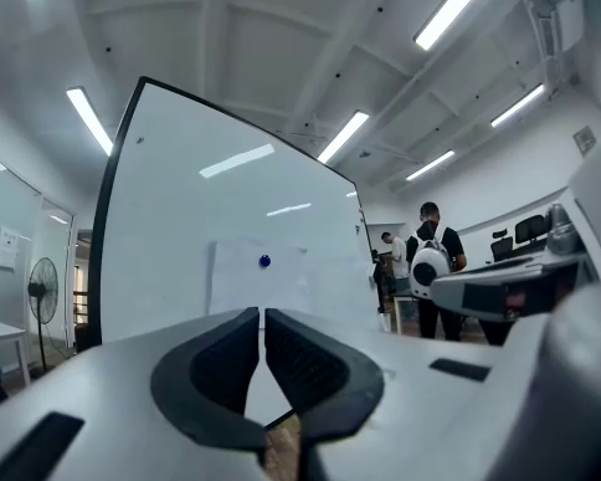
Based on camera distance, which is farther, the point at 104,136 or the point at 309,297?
the point at 104,136

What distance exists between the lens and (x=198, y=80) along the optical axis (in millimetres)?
1858

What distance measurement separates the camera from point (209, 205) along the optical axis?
0.388 m

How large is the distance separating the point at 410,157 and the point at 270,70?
13.725 ft

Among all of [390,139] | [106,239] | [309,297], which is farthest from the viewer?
[390,139]

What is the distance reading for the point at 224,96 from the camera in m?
2.289

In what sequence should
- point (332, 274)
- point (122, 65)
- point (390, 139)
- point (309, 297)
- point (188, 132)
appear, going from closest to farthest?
1. point (188, 132)
2. point (309, 297)
3. point (332, 274)
4. point (122, 65)
5. point (390, 139)

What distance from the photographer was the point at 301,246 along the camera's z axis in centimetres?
61.9

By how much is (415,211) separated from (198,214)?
20.955 feet

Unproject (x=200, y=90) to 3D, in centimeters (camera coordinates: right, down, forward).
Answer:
(-142.2, -226.6, 201.2)

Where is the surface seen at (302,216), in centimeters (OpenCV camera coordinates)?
(0.8, -8.3, 66.2)

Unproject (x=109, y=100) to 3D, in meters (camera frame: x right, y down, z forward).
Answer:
(-2.824, -2.117, 1.438)

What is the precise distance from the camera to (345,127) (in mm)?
2248

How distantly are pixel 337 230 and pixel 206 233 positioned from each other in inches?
23.79

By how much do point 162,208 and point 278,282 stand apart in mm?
344

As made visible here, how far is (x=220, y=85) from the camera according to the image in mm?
2075

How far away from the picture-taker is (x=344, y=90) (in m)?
2.557

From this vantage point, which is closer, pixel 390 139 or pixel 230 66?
pixel 230 66

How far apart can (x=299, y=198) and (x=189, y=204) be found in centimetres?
41.4

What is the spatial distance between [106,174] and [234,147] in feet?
1.152

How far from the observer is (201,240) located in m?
0.360

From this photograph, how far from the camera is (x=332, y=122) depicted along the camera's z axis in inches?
128.86

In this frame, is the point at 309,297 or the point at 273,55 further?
the point at 273,55
